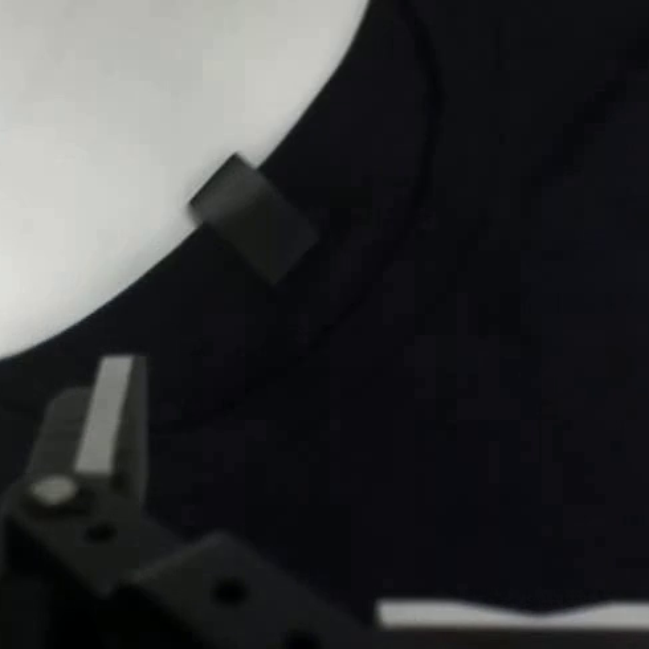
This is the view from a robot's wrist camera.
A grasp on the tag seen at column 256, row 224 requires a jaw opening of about two centimetres.
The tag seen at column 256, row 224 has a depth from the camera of thirty-one centimetres.
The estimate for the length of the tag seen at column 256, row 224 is four centimetres.
